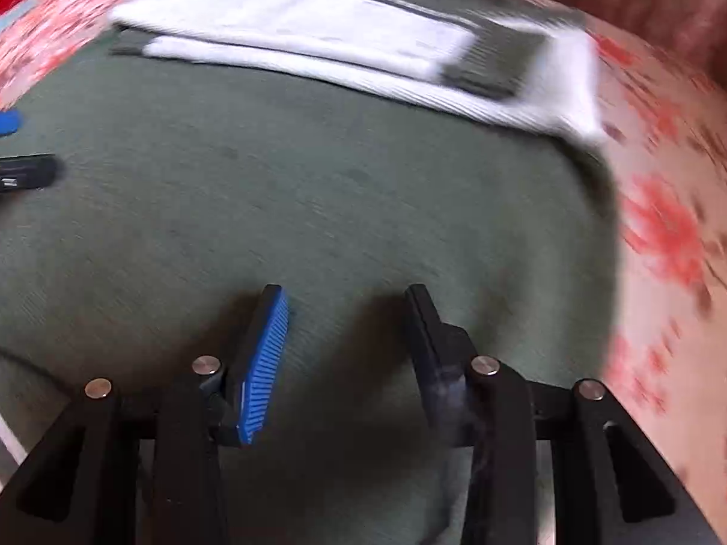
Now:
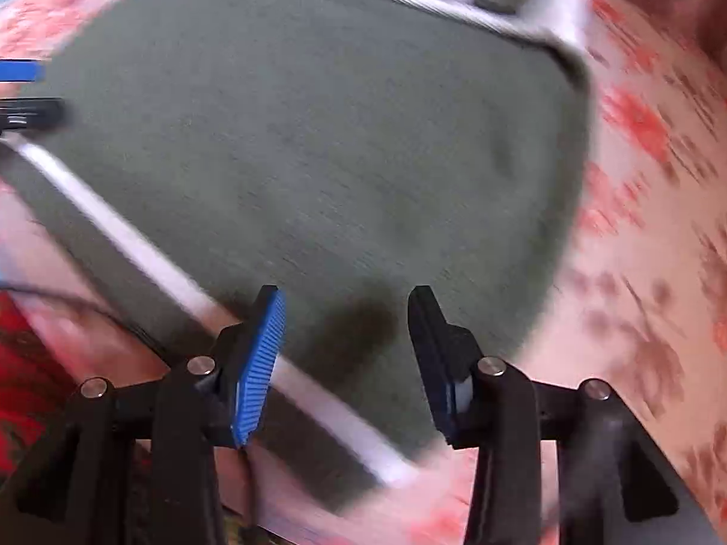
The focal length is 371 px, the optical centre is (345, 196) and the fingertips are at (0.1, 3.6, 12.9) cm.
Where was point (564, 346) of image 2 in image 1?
out of view
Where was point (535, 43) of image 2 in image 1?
[537, 134]
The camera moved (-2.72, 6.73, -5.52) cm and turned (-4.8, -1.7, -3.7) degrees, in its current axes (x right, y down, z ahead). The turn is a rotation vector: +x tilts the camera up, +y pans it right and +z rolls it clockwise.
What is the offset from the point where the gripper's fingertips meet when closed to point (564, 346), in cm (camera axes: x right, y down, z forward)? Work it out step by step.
Match in image 1: out of view, so can't triangulate
Estimated depth ≈ 11.6 cm
Right of the camera ≈ 8.5 cm
Down from the camera ≈ 5.8 cm
From the fingertips = (right, down, depth) - fingertips = (8.5, 5.8, 11.6) - (0.1, 3.6, 12.9) = (8.4, 2.2, -1.3) cm
Is that point where the fingertips would close? no
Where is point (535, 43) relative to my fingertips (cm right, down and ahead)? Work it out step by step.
Match in image 1: (537, 134)
Lens distortion: too large to triangulate
Estimated depth ≈ 20.6 cm
Right of the camera ≈ 12.6 cm
Down from the camera ≈ -10.1 cm
From the fingertips = (right, down, depth) - fingertips = (12.6, -10.1, 20.6) - (0.1, 3.6, 12.9) = (12.5, -13.7, 7.7) cm
Is that point where the fingertips would close? no
